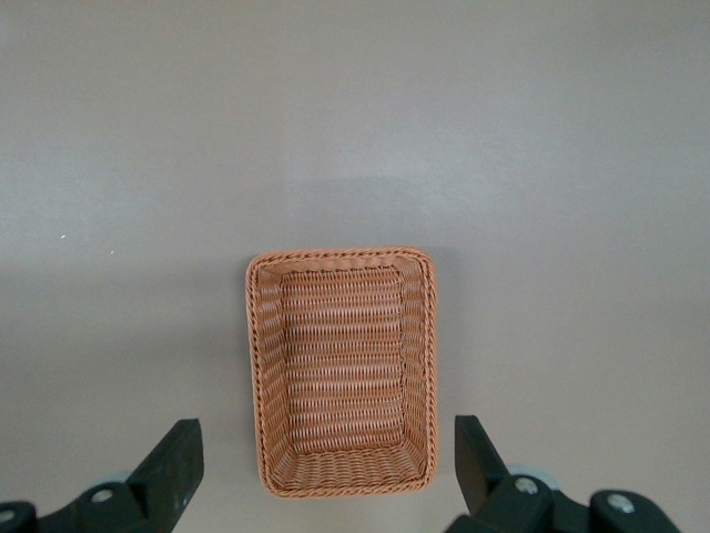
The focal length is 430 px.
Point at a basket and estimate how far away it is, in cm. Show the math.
Position in the image: (344, 339)
Edge pixels: (339, 249), (347, 494)
Apparent size = √((347 - 339)² + (494 - 249)²) = 245 px
Physical size ≈ 33.5 cm
Distance from the camera = focal length · physical size / apparent size = 430 · 33.5 / 245 = 58.8 cm
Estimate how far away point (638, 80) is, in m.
0.585
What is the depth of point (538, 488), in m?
0.102
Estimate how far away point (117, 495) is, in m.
0.103
